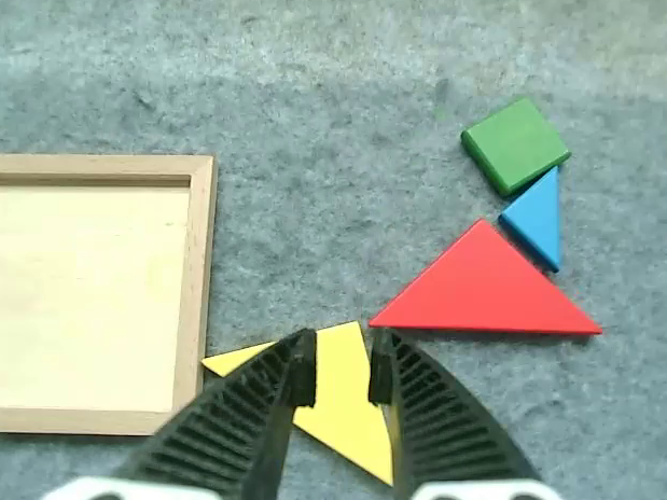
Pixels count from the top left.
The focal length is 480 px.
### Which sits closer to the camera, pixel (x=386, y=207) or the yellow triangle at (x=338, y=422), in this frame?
the yellow triangle at (x=338, y=422)

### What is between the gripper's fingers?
A yellow triangular piece

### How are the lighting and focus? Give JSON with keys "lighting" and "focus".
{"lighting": "bright", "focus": "slightly soft"}

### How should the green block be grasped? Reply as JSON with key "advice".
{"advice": "Grip it by two opposite sides, taking care not to bump the blue piece next to it."}

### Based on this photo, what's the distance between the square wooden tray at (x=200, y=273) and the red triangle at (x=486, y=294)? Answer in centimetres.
12.0 cm

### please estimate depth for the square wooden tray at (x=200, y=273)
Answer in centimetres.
20.8 cm

